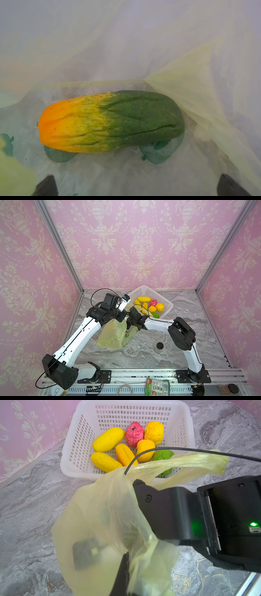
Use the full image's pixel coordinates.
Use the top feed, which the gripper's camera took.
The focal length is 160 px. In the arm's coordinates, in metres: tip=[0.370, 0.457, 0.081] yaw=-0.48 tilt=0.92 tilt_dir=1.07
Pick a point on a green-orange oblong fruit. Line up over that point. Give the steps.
Green-orange oblong fruit: pixel (111, 121)
Where the gripper would land: (132, 181)
Offset right in the image ≈ -0.019 m
Offset up in the image ≈ 0.042 m
Image right, in the arm's axes = (cos(yaw), sin(yaw)) = (cos(-0.48), sin(-0.48)) = (0.887, -0.462)
Image up, in the arm's axes = (-sin(yaw), cos(yaw)) = (0.462, 0.887)
Move = offset right × image right + offset up × image up = -0.019 × (0.887, -0.462) + 0.042 × (0.462, 0.887) = (0.003, 0.046) m
New position = tip + move = (0.370, 0.457) + (0.003, 0.046) = (0.373, 0.503) m
Length of the move = √(0.003² + 0.046²) = 0.046 m
Lined up to begin with (within 0.02 m)? 0.046 ≥ 0.02, so no
